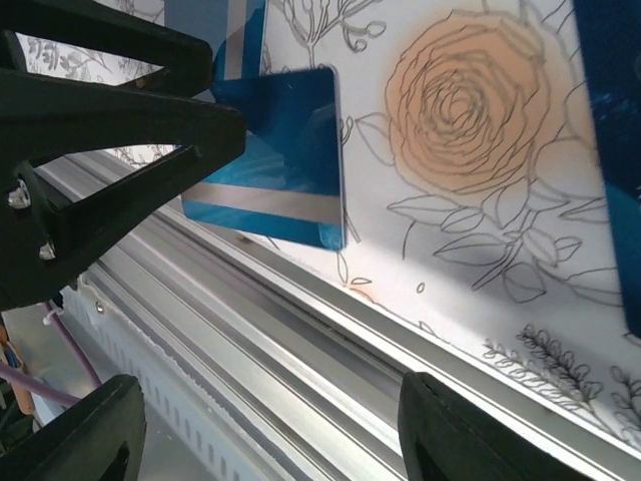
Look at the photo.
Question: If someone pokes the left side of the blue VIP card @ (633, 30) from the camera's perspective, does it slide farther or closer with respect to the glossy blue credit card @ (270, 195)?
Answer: farther

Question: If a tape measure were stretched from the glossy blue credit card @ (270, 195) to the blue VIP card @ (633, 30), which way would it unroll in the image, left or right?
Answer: right

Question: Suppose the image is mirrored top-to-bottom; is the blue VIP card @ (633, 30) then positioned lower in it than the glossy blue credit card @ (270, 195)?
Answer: yes

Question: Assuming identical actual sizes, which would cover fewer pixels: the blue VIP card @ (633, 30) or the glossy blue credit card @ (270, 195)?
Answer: the glossy blue credit card

